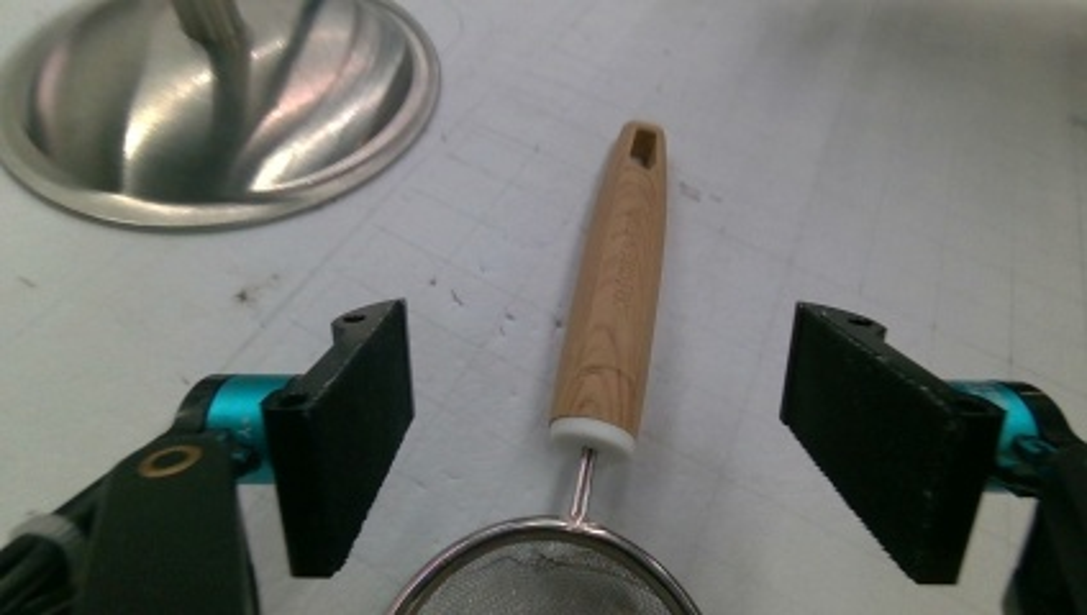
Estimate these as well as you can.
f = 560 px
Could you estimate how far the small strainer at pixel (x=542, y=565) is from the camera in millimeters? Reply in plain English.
I'd say 98 mm.
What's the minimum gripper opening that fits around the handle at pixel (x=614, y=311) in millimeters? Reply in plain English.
23 mm wide.
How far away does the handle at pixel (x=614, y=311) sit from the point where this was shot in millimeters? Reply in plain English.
The camera is 144 mm from the handle at pixel (x=614, y=311).
